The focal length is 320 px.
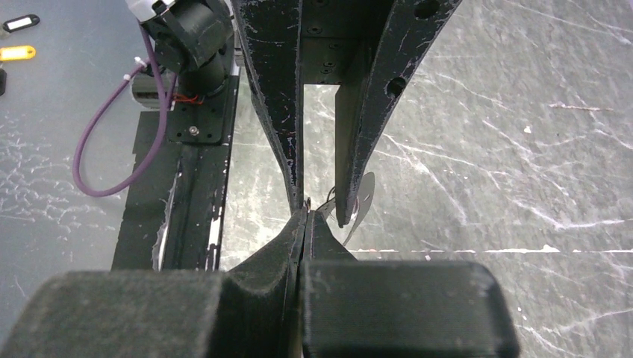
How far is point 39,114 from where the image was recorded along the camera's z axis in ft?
1.432

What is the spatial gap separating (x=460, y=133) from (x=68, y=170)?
1.754ft

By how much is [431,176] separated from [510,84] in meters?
0.221

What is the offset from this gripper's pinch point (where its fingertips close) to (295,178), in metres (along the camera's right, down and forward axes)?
(-0.007, -0.018, -0.001)

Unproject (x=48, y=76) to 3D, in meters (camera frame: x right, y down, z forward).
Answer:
(-0.394, -0.145, 0.460)

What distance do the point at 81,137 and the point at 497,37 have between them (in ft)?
2.153

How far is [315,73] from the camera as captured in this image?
168 millimetres

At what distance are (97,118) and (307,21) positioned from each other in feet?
1.421

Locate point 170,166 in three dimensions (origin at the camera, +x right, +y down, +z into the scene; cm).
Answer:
(-19.7, -1.4, 41.9)

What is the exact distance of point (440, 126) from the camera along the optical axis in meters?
0.474

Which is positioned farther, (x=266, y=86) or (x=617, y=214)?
(x=617, y=214)

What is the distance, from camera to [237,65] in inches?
19.22

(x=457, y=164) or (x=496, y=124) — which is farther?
(x=496, y=124)

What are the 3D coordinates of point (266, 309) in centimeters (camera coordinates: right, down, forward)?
(-0.8, 1.9, 4.7)

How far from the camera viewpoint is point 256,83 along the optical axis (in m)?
0.118

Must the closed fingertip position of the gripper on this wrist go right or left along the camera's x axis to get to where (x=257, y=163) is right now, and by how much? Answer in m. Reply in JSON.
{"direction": "left", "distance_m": 0.081}

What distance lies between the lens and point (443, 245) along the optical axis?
16.08 inches

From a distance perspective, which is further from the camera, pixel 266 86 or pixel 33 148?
pixel 33 148

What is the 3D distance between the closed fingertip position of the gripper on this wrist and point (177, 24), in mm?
287

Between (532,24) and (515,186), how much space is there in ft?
1.066

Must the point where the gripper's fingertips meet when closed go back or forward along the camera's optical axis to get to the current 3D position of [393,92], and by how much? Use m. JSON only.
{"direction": "back", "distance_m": 0.020}

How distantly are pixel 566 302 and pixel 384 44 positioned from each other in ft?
1.456

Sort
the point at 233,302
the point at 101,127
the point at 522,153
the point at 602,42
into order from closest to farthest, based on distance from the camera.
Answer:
the point at 233,302
the point at 101,127
the point at 522,153
the point at 602,42

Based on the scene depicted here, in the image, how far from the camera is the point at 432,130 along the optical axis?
47.0 centimetres

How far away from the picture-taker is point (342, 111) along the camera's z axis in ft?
0.544

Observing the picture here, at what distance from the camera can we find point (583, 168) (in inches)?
18.27

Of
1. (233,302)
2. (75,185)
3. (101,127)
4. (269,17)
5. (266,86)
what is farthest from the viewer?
(101,127)
